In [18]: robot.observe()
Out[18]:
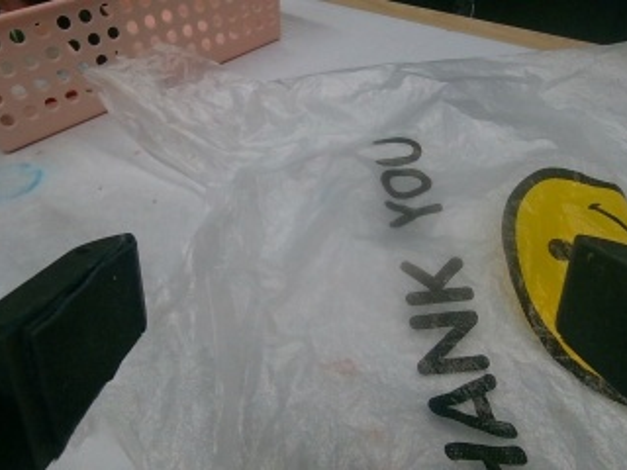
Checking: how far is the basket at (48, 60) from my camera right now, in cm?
28.1

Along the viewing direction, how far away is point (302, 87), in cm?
30.8

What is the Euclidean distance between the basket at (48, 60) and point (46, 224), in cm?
12.1

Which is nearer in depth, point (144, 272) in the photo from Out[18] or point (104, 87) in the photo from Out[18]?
point (144, 272) in the photo from Out[18]

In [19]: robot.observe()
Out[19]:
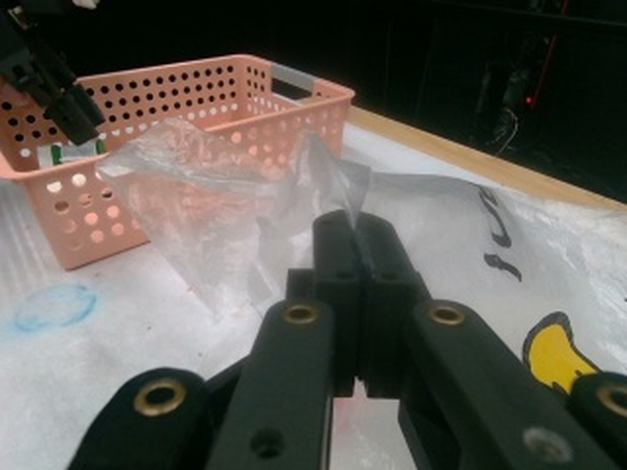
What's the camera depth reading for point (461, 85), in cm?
155.9

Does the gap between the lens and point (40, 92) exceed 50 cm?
no

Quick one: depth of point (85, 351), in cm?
24.9

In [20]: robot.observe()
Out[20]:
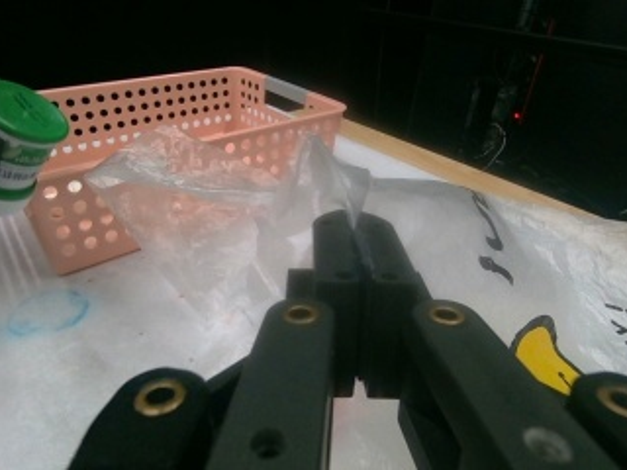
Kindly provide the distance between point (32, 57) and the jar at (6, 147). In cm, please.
93.8

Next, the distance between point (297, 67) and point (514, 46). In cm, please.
78.4

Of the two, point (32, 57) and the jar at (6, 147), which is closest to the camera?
jar at (6, 147)

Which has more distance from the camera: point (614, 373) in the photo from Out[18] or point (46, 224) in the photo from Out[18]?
point (46, 224) in the photo from Out[18]

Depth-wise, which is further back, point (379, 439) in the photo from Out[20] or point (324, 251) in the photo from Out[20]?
point (379, 439) in the photo from Out[20]

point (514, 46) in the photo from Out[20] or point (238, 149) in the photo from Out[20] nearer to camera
point (238, 149) in the photo from Out[20]

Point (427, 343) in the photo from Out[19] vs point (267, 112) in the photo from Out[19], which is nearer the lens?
point (427, 343) in the photo from Out[19]

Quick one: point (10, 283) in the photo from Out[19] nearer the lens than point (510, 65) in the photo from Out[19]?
yes

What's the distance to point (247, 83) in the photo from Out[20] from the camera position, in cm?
53.7

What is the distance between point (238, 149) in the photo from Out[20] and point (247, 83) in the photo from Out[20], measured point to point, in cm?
22.0

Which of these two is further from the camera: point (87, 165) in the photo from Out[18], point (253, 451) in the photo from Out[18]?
point (87, 165) in the photo from Out[18]

